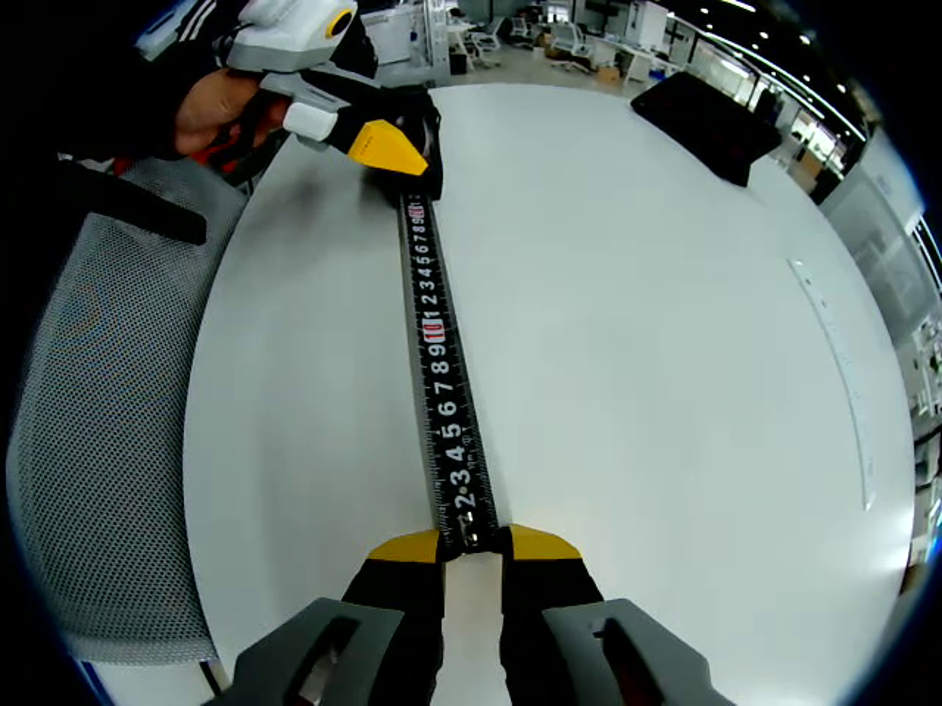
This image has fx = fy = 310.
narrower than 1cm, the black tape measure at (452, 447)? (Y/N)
N
